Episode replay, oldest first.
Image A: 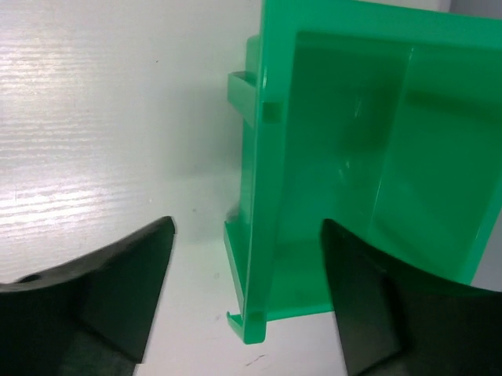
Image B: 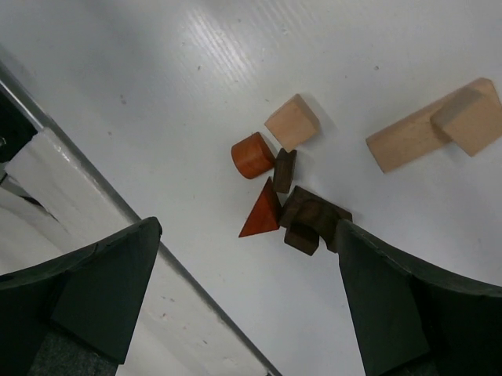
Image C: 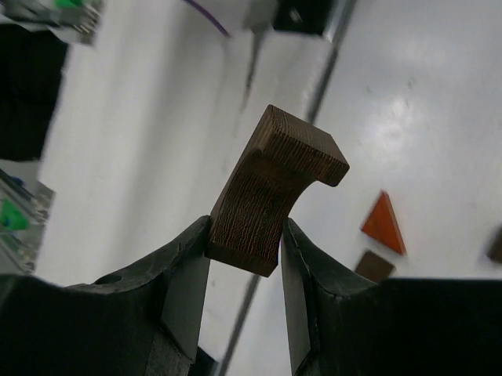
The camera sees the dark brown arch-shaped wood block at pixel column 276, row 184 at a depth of 126 mm.
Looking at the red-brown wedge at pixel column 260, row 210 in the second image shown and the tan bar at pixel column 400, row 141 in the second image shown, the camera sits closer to the tan bar.
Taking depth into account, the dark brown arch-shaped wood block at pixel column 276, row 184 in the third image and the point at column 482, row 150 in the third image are 235 mm apart.
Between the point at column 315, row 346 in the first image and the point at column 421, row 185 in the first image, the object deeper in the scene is the point at column 315, row 346 in the first image.
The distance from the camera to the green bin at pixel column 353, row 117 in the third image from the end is 190 mm.
